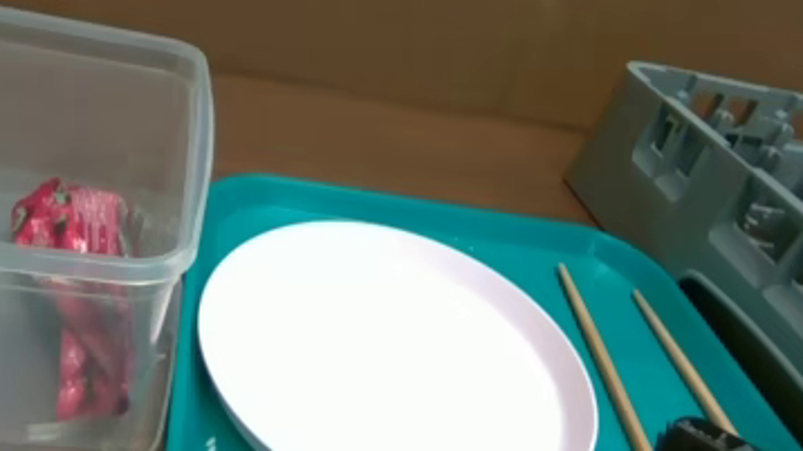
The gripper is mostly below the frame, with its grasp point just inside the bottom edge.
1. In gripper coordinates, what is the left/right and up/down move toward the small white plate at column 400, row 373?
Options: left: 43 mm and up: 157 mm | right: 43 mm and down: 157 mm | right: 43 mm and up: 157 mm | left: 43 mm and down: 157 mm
right: 43 mm and down: 157 mm
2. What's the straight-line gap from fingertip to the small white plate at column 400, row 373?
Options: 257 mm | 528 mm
257 mm
